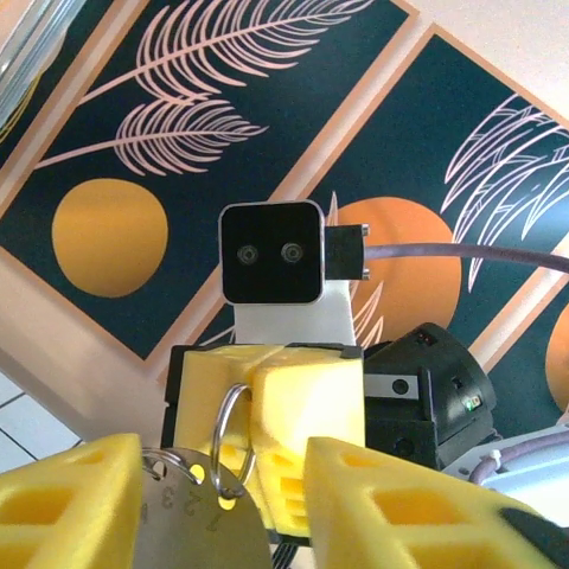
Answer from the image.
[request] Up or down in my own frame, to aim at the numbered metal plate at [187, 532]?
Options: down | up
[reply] down
